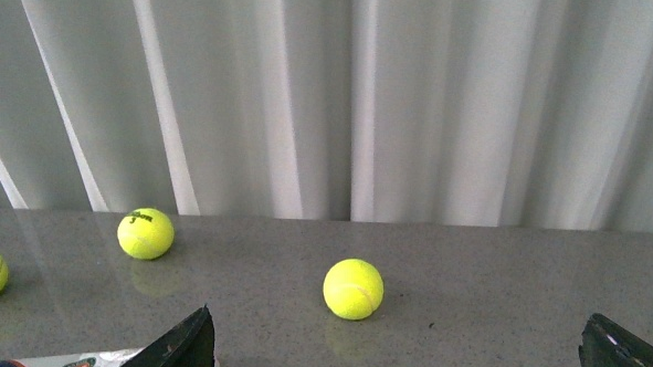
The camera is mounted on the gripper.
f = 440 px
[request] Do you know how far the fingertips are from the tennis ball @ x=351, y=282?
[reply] 14.7in
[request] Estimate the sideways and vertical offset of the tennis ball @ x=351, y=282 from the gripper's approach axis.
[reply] 0.4in left, 8.7in down
